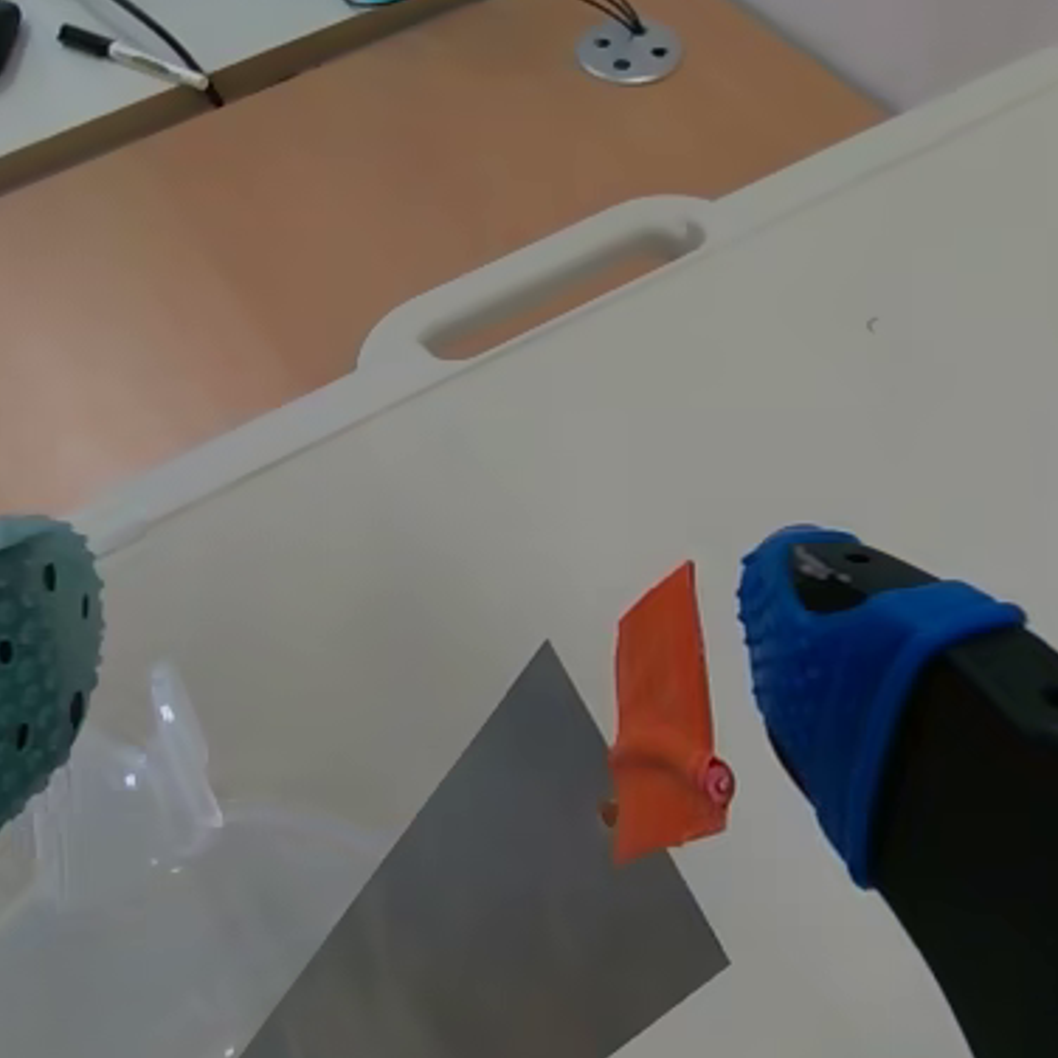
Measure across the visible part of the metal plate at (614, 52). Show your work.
Physical size ≈ 7.3 cm
Edge pixels: (578, 52), (682, 52)
Size in the image = 682 - 578 = 104 px
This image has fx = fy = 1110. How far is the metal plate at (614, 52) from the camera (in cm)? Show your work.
Distance = focal length * physical size / size in the image = 1110 * 7.3 / 104 = 77.9 cm
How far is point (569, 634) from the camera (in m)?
0.288
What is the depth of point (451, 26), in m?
0.803
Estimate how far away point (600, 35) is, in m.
0.784
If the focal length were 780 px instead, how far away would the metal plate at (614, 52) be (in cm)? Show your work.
Distance = focal length * physical size / size in the image = 780 * 7.3 / 104 = 54.8 cm
